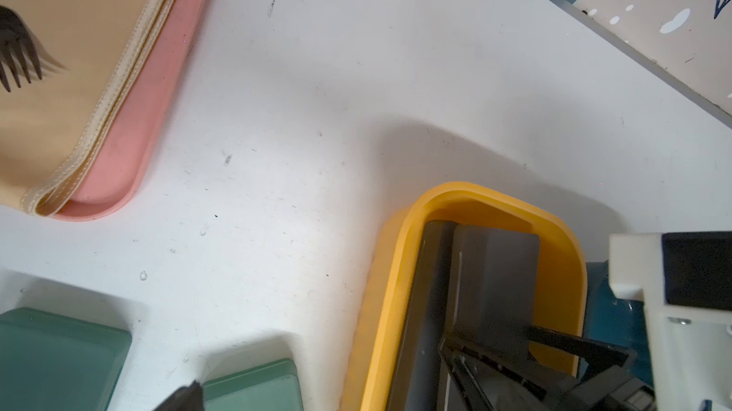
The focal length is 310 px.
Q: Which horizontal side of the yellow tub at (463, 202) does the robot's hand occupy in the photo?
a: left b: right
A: a
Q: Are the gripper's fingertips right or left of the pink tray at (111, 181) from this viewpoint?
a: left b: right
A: b
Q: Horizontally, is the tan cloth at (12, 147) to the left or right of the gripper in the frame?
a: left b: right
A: a
